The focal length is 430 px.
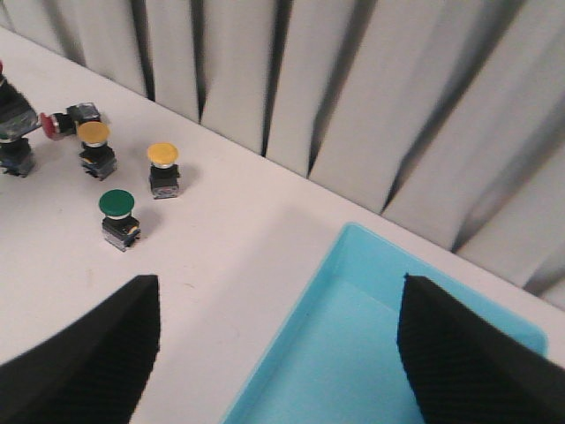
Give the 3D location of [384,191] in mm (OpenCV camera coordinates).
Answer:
(152, -15, 631)

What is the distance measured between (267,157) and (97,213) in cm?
26.9

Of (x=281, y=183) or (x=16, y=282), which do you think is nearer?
(x=16, y=282)

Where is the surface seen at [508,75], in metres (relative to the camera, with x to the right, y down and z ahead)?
(0.222, -0.122, 0.426)

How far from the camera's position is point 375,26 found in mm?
466

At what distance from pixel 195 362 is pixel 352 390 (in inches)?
6.96

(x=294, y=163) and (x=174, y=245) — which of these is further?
(x=294, y=163)

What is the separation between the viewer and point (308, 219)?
0.642 metres

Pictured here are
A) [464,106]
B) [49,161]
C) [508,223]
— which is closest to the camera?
[464,106]

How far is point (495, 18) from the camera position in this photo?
43.3 centimetres

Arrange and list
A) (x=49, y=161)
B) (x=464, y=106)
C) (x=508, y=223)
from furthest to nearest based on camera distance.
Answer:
(x=49, y=161) → (x=508, y=223) → (x=464, y=106)

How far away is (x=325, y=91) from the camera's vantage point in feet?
1.848

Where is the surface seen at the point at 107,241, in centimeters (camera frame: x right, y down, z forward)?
(-21.8, 5.1, 55.4)

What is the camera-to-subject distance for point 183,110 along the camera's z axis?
0.724 m

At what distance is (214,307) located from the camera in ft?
1.721

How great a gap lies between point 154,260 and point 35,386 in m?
0.504

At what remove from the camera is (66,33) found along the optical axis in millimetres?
753

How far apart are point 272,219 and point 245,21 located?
26.5cm

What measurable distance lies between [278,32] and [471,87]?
0.240 m

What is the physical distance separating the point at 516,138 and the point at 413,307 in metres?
0.461

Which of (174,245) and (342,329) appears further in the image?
(174,245)

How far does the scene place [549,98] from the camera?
0.448m

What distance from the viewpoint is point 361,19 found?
49.2cm
